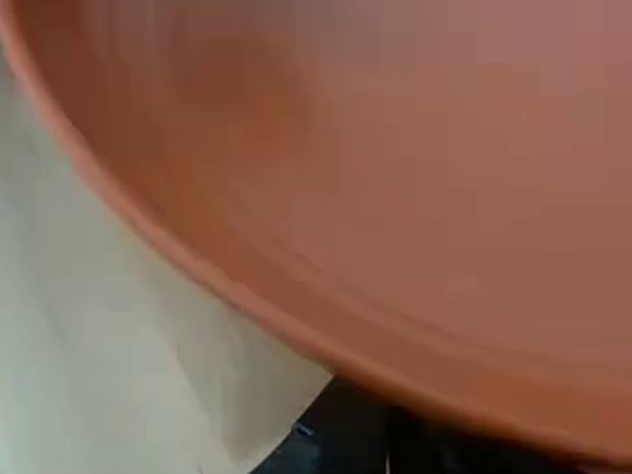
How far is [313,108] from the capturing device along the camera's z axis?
12.3 cm

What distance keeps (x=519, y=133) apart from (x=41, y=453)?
11.5cm

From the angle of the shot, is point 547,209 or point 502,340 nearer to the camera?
point 502,340

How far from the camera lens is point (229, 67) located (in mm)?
124

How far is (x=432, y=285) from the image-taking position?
0.325 ft

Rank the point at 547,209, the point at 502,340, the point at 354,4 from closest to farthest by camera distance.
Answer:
the point at 502,340 → the point at 547,209 → the point at 354,4

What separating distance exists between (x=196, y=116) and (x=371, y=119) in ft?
0.112

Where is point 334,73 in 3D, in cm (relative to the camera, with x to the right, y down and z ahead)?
(0.4, -3.3, 13.1)

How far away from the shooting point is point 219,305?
0.135 meters

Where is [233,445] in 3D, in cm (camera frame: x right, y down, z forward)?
(-1.6, 4.0, 12.0)

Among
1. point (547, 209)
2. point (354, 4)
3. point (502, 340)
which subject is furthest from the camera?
point (354, 4)

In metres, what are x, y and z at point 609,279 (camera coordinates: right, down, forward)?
(0.049, 0.007, 0.104)

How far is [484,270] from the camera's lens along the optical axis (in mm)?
104

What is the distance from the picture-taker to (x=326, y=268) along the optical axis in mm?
97

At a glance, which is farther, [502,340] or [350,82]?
[350,82]

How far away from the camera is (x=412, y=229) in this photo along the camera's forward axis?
108 mm

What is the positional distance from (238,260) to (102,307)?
0.061 metres

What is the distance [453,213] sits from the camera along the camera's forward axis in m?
0.112

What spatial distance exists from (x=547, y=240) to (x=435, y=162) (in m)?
0.025

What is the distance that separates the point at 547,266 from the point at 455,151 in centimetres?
2.9

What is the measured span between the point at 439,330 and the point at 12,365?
96mm

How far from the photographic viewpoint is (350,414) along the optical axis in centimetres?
7.6

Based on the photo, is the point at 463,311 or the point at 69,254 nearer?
the point at 463,311
